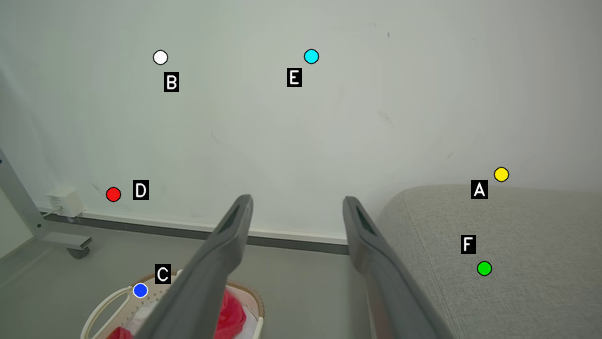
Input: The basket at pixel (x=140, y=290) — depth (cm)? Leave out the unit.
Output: 48.1
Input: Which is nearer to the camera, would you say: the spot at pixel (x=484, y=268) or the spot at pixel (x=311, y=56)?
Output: spot at pixel (x=484, y=268)
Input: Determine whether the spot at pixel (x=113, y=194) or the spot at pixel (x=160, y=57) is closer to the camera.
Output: spot at pixel (x=160, y=57)
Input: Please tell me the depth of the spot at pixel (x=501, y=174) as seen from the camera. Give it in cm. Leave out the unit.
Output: 53.9
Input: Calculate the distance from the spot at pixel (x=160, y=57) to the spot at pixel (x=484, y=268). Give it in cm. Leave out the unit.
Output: 72.7
